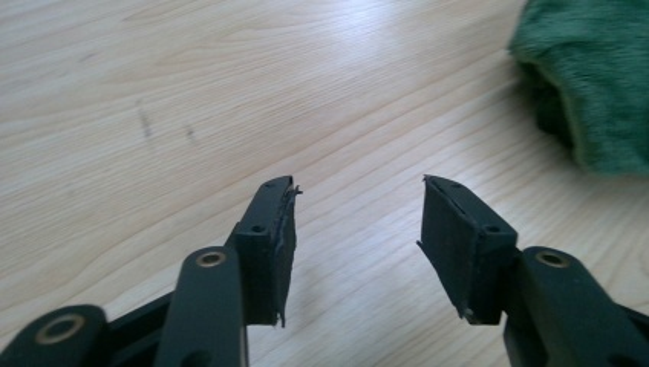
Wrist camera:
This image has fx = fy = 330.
1. Depth check: which is nearer the camera, the point at x=452, y=112 or the point at x=469, y=272?
I'd say the point at x=469, y=272.
2. Depth check: which is nearer the camera, the point at x=305, y=92 or the point at x=115, y=279?
I'd say the point at x=115, y=279.
3. Depth check: which is nearer the camera, the point at x=274, y=72 or the point at x=365, y=245?
I'd say the point at x=365, y=245.
4. How far away does the point at x=130, y=83 sit from the point where this was shot? A rough figure will do.
Looks like 203 mm.
5. Compute the norm of the vector from the point at x=274, y=72 to the point at x=365, y=245. A rough figure will do.
roughly 120 mm
6. how far away is the point at x=115, y=279 from the point at x=469, y=272
A rough figure will do.
About 145 mm, straight-line.
